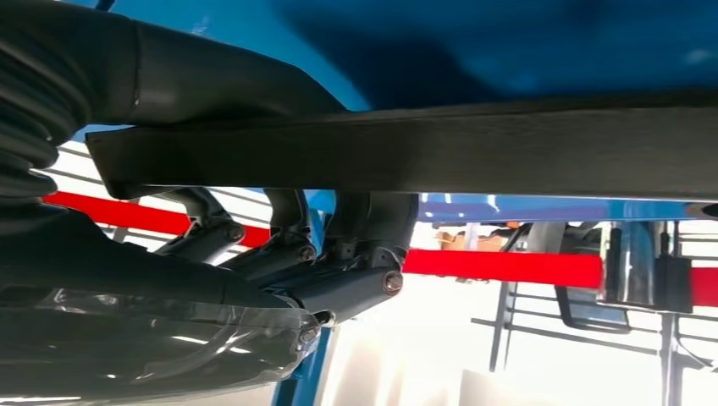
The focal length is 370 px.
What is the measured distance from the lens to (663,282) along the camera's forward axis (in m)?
0.443

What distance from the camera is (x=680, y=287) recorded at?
0.437 meters

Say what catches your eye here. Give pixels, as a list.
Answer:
- red bar (508, 266)
